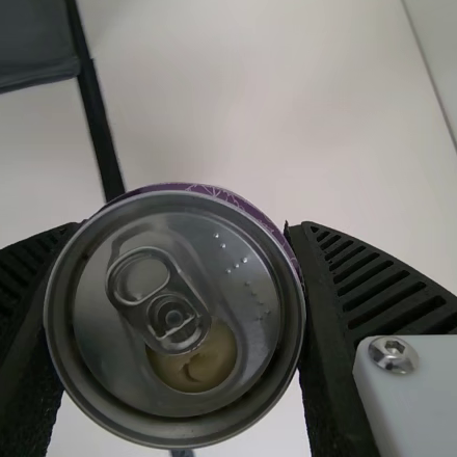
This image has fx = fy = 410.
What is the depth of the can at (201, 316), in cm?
8.4
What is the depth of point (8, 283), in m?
0.089
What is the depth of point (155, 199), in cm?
8.6
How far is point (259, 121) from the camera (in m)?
0.366
